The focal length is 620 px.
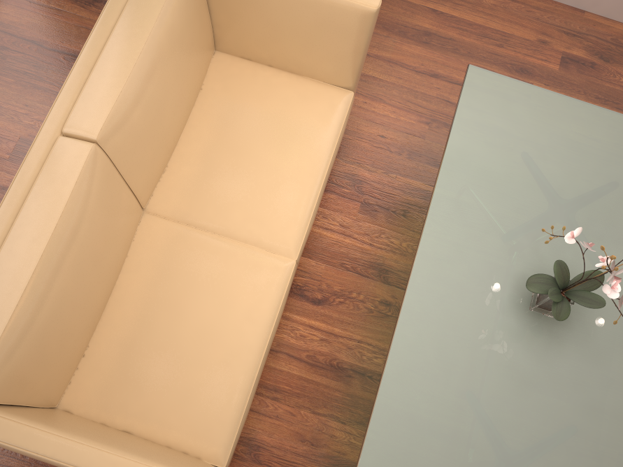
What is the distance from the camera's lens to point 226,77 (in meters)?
2.49

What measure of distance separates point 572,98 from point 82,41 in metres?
2.18

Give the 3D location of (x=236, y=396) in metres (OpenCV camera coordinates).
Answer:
(-0.25, 0.54, 2.01)

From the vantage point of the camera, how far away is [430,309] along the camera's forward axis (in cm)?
205

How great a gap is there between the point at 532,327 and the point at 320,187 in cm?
91

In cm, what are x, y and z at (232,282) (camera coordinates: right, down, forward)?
(-28, 17, 216)

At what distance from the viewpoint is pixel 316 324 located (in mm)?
2566

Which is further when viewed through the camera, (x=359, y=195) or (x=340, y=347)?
(x=359, y=195)

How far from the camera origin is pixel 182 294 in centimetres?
213

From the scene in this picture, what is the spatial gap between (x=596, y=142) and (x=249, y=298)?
1418 mm

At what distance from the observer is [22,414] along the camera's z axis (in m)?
1.63

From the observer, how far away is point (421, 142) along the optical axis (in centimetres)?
295

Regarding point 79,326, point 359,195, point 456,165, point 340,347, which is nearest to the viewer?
point 79,326

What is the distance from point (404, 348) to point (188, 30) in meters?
1.32

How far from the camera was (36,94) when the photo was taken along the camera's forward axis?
284cm

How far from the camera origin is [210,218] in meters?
2.26

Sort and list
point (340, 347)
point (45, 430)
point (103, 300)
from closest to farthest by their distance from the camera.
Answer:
point (45, 430) → point (103, 300) → point (340, 347)

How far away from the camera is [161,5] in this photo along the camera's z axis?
2.06 meters

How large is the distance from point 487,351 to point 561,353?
250 millimetres

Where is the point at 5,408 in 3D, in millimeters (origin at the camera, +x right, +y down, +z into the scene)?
(-840, 479, 1647)

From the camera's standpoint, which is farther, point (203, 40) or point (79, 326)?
point (203, 40)

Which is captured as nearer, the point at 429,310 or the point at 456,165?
the point at 429,310

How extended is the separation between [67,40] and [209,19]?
941 millimetres
